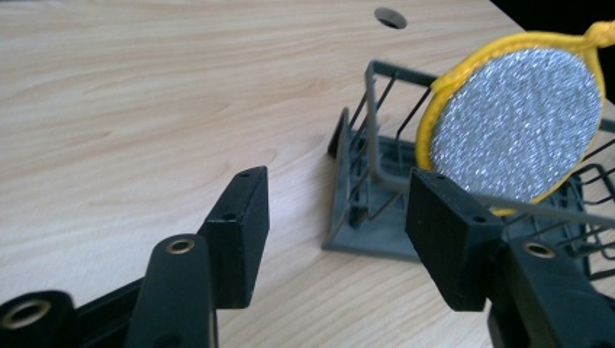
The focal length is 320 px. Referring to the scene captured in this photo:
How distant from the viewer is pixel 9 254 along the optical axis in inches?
7.41

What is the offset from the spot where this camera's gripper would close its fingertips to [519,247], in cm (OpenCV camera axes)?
(3.4, 0.8, -4.9)

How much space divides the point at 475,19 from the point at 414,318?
486 millimetres

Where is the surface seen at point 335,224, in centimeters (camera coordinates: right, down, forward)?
(2.0, 3.5, 22.3)

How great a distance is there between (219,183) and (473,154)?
0.18 m

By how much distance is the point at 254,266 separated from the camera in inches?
3.40

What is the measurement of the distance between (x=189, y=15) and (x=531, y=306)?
1.277 ft

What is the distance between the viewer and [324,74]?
0.34 metres

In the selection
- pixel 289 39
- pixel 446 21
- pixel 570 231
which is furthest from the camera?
pixel 446 21

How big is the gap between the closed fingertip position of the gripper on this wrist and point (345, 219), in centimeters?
12.0

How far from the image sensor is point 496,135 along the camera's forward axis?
7.71 inches

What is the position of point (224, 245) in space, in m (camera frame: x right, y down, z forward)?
(-0.020, 0.017, 0.075)

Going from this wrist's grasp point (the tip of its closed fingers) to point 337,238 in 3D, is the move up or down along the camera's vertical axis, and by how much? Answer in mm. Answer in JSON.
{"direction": "down", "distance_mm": 39}

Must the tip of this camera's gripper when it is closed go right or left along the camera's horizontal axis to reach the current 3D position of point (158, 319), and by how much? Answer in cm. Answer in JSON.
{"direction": "left", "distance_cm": 3.3}

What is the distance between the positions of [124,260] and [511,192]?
0.26m

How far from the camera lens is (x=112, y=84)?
0.27 m

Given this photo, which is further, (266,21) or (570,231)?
(266,21)

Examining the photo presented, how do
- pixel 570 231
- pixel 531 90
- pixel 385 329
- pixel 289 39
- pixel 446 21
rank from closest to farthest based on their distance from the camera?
pixel 531 90 → pixel 385 329 → pixel 570 231 → pixel 289 39 → pixel 446 21

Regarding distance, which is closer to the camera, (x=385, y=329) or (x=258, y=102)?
(x=385, y=329)

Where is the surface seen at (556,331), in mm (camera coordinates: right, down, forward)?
(37, 23, 46)

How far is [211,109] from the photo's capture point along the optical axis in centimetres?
28.2

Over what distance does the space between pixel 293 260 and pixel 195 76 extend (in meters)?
0.20

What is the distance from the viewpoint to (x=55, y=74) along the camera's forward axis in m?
0.26

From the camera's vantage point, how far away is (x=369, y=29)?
41.2cm

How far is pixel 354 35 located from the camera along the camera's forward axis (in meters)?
0.40

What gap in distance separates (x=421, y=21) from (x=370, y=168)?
1.295ft
